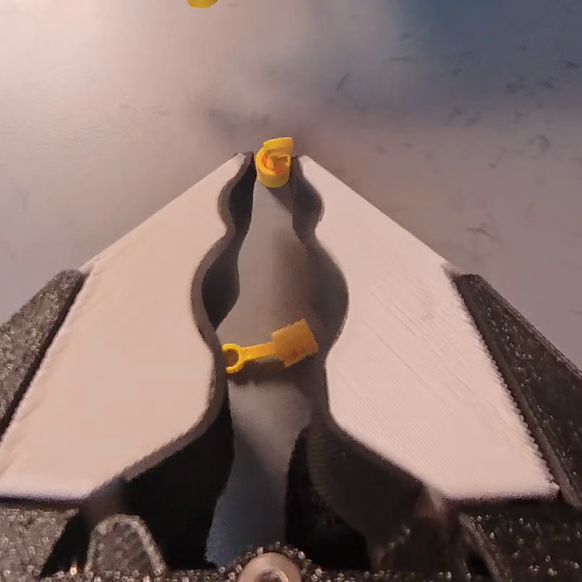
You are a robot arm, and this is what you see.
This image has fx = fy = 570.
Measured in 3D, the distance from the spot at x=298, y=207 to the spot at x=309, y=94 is 0.061 meters.
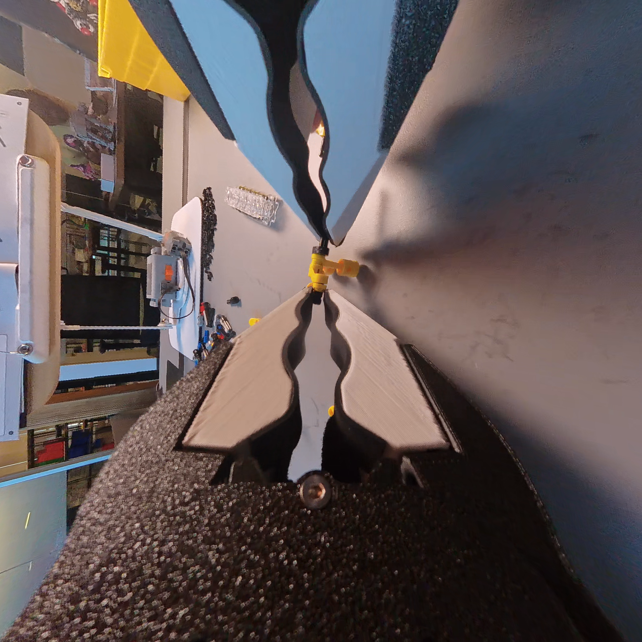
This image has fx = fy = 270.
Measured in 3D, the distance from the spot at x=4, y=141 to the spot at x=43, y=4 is 0.279 meters.
